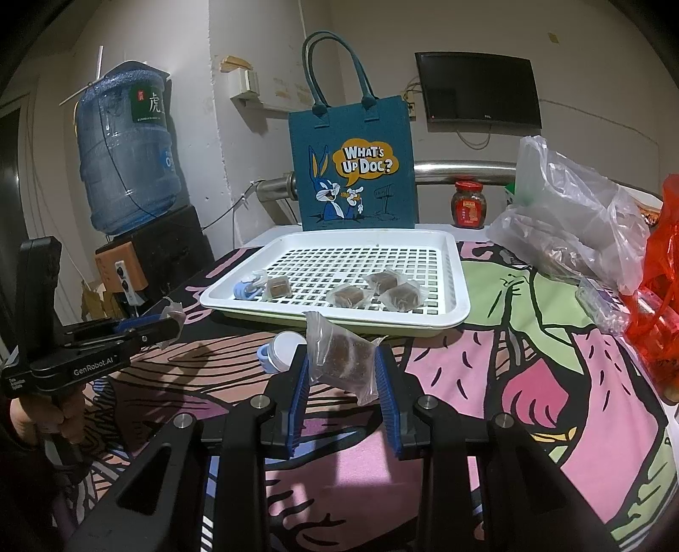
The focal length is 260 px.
- Need to know the nearer one: the cartoon-print desk at [488, 382] or the surface at [262, 336].
- the cartoon-print desk at [488, 382]
- Which has more distance from the camera: the white tray at [461, 289] or the surface at [150, 137]?
- the surface at [150, 137]
- From where the camera is, is the surface at [194, 175] the more distant one compared to the surface at [283, 204]? Return a boolean.
- false
- hey which is further back, the surface at [245, 495] or the surface at [557, 198]
- the surface at [557, 198]
- What distance is the surface at [278, 154] from the camera at?
- 76.6 cm
- Distance between the cartoon-print desk at [488, 382] and the white tray at [461, 289] please
- 10.1 cm
- how far between the surface at [283, 204] and the surface at [557, 198]
- 76.8 cm
